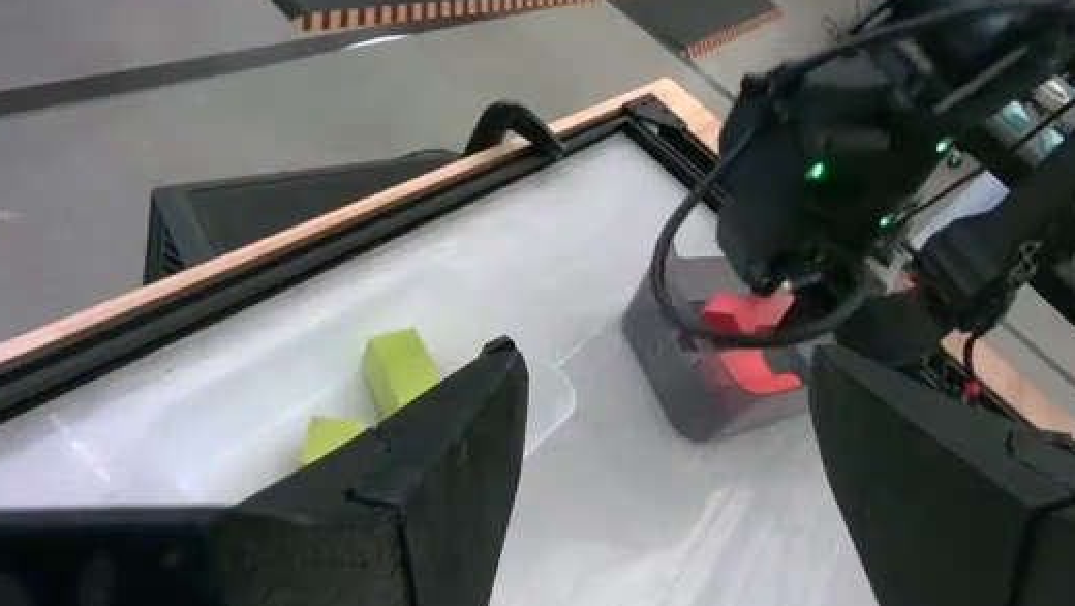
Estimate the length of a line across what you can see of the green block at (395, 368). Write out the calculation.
Real span ≈ 3.9 cm
Endpoints: (368, 383), (427, 353)
Span in the image = √((427 - 368)² + (383 - 353)²) = 66 px
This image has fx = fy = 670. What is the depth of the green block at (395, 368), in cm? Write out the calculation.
Distance = focal length × real span / span in the image = 670 × 3.9 / 66 = 39.6 cm
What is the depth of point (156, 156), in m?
1.44
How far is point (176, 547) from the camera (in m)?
0.04
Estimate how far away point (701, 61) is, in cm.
295.9
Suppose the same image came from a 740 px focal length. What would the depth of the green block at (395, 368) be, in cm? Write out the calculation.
Distance = focal length × real span / span in the image = 740 × 3.9 / 66 = 43.7 cm
